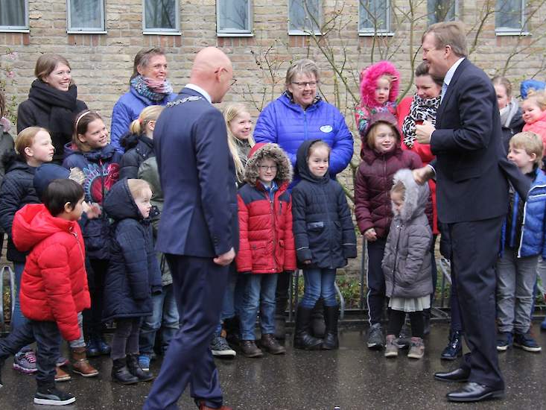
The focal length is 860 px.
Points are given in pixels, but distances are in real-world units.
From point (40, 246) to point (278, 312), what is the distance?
8.20 feet

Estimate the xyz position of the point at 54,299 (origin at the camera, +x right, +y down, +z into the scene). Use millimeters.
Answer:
(-1421, 613, 5547)

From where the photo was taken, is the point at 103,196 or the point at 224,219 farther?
the point at 103,196

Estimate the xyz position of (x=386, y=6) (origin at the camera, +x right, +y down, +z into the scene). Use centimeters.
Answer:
(139, -242, 1051)

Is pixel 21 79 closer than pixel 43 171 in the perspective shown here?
No

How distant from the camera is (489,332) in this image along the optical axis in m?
5.73

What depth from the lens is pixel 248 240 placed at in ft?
22.6

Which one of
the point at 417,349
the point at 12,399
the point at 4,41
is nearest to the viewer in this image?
the point at 12,399

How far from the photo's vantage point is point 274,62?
10.2 m

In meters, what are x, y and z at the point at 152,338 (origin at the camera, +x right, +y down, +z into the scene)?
(-0.91, 1.01, 6.48)

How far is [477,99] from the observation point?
555 cm

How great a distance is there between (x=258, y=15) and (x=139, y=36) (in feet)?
4.72

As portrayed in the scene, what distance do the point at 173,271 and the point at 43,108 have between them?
2.76 metres

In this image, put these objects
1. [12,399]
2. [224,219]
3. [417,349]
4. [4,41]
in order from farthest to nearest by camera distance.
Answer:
[4,41] > [417,349] > [12,399] > [224,219]

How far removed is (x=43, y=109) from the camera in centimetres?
722

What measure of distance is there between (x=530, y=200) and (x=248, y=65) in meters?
4.26

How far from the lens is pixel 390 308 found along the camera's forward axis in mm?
7062

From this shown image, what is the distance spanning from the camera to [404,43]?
1049cm

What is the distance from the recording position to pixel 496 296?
7151 millimetres

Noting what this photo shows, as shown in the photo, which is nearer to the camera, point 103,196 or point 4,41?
point 103,196

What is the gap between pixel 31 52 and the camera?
9776mm

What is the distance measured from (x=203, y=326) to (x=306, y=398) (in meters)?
1.20

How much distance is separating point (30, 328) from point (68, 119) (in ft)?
7.15
